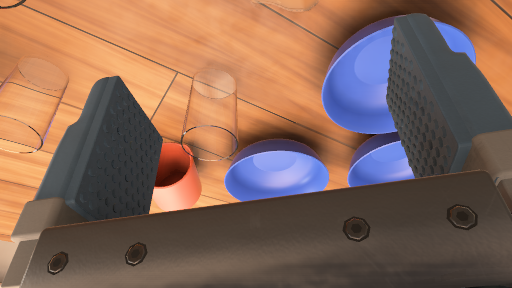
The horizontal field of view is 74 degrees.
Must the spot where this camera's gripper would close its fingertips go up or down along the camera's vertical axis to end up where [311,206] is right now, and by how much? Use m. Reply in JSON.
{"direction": "down", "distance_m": 0.033}

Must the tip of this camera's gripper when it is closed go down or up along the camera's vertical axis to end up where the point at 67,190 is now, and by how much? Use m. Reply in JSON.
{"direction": "down", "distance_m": 0.034}

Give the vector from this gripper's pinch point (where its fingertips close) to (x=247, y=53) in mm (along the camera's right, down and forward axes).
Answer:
(-12, -94, 306)

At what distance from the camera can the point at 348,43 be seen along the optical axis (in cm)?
38.0

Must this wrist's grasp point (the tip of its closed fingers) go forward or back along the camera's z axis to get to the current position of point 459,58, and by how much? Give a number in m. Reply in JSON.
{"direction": "back", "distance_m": 0.040}

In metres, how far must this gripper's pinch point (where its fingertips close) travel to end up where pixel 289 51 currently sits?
0.323

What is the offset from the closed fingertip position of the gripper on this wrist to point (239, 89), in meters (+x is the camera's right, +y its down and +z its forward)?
(-0.025, -0.056, 0.354)

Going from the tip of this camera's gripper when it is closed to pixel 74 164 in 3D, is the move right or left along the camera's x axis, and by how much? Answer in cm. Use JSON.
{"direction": "left", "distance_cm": 5.3}

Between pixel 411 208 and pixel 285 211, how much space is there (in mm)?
23

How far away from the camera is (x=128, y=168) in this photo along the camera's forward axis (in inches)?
4.69

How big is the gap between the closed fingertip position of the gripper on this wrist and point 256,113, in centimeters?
39.4

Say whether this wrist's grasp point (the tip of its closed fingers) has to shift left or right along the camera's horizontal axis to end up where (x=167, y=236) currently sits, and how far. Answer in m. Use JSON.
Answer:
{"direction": "left", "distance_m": 0.019}

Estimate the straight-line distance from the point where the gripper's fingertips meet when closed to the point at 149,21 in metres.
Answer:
0.320

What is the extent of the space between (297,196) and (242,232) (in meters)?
0.013

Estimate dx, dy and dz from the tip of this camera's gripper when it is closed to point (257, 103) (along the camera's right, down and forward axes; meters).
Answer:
(0.001, -0.039, 0.376)

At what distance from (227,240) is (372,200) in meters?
0.029

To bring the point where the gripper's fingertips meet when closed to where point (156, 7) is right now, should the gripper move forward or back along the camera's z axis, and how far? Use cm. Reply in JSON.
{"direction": "forward", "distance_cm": 25.5}

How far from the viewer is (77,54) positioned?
1.416 ft

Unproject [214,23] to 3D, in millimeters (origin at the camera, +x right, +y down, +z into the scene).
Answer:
(-49, -142, 401)

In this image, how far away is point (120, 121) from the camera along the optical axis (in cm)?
11.8
